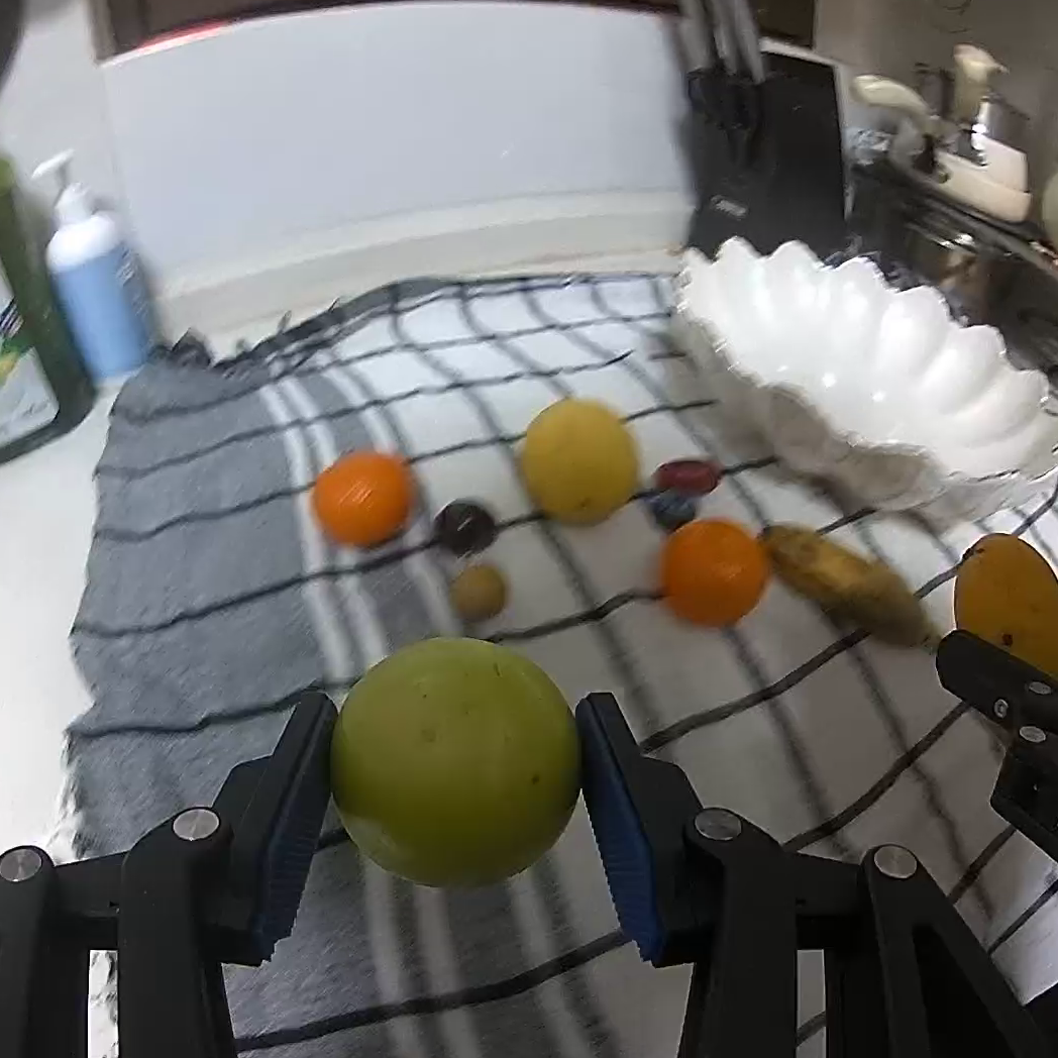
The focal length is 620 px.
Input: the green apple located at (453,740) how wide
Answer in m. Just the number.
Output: 0.041
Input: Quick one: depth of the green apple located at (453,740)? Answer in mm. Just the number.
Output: 92
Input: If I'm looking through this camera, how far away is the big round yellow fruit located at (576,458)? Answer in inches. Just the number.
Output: 10.3
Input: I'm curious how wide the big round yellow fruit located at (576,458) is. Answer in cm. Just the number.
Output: 5.3
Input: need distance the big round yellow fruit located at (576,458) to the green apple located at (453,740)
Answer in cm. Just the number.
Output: 18.9
